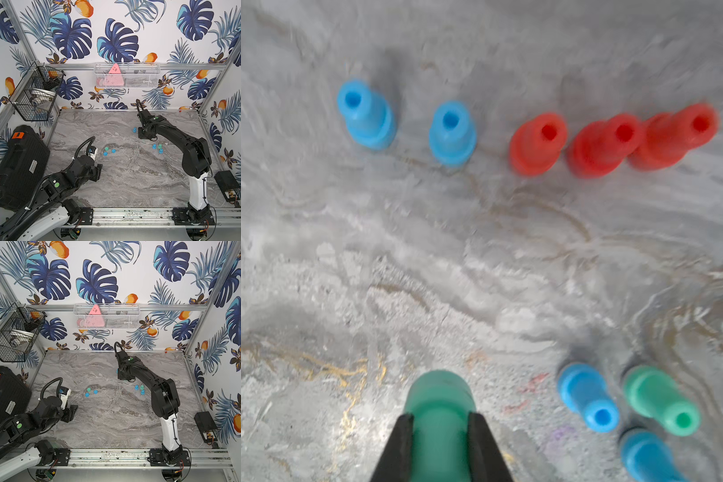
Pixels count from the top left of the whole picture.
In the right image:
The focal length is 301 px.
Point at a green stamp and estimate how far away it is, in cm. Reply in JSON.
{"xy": [660, 400], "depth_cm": 15.5}
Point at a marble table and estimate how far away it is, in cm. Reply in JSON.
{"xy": [306, 259], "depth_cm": 18.8}
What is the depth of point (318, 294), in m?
0.189
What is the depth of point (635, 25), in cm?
16.6
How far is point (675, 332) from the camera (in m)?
0.178
